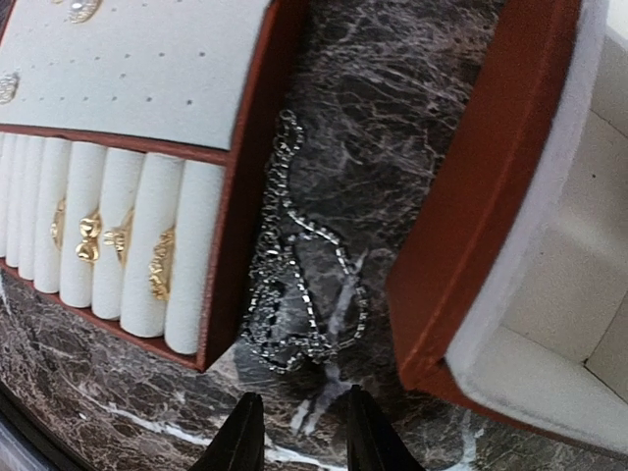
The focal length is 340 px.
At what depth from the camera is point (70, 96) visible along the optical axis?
9.0 centimetres

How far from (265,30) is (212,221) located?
5.2cm

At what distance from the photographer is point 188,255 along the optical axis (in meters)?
0.087

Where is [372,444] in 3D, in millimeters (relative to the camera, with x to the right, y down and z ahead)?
(15, 48, 66)

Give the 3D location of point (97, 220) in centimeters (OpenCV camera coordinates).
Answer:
(-6.5, -0.5, 9.2)

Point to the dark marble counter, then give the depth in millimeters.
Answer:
[392,69], 92 millimeters

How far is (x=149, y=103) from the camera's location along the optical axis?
0.274ft

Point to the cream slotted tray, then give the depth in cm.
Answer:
[257, 166], 9.4 cm

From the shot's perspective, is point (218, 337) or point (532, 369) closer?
point (532, 369)

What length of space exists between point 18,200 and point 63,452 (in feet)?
0.553

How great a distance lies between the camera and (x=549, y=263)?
8.8 cm

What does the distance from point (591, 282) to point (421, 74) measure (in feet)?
0.297

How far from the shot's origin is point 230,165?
81 millimetres

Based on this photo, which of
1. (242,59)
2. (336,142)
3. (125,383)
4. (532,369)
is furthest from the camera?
(125,383)

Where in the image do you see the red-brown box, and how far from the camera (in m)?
[491,177], 0.043 m

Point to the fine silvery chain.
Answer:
(303, 298)

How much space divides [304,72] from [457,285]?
0.084m

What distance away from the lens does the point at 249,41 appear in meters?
0.076

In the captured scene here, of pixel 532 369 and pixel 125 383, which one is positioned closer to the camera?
pixel 532 369

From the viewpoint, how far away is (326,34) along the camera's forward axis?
0.095 meters

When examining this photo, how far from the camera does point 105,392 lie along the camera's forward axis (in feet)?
0.425
